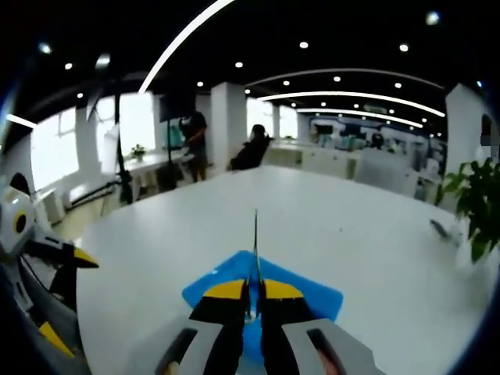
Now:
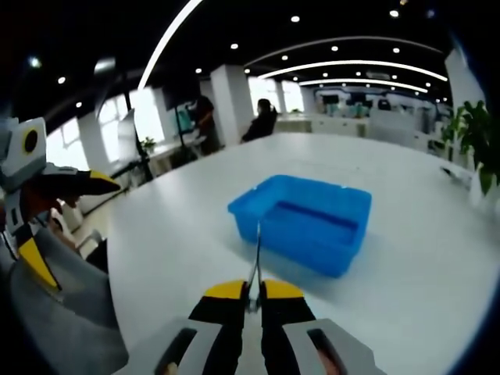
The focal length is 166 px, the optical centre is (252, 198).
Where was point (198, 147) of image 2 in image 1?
[185, 164]
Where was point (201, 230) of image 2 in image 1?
[162, 294]
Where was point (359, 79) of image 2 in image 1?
[356, 111]
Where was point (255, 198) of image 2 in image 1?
[218, 279]
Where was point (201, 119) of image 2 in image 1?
[193, 136]
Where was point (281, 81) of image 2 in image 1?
[279, 106]
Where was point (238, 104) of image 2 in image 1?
[233, 124]
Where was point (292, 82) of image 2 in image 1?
[290, 108]
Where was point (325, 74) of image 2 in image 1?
[323, 104]
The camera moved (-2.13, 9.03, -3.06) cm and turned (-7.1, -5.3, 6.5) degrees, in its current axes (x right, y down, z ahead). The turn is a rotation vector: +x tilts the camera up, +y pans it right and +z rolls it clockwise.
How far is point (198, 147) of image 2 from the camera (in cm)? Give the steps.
Same point in image 1: (185, 164)
Lens distortion: too large to triangulate
Depth ≈ 225.1 cm
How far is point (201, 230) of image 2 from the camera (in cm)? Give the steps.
Same point in image 1: (162, 294)
Lens distortion: too large to triangulate
Depth ≈ 27.2 cm
